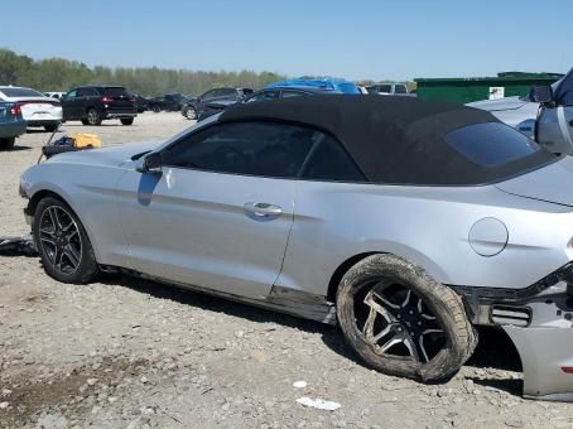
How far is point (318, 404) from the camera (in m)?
3.283
